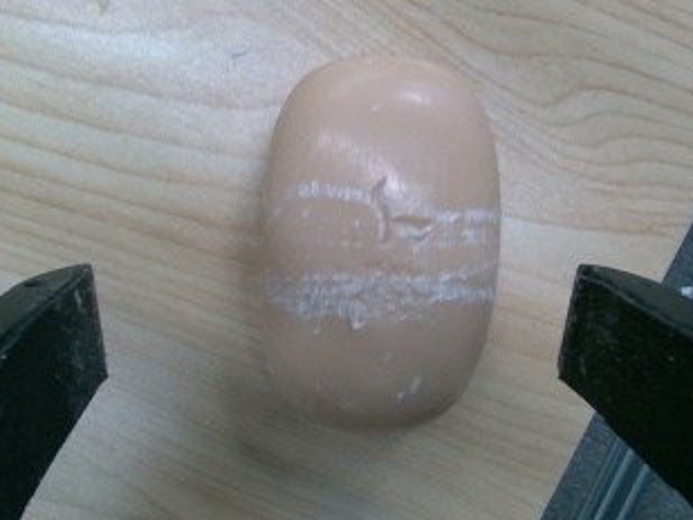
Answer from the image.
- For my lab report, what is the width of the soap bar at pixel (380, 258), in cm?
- 5.5 centimeters.
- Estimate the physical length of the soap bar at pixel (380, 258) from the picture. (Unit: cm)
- 8.6 centimeters.
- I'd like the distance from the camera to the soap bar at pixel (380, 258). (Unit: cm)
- 10.7 centimeters.
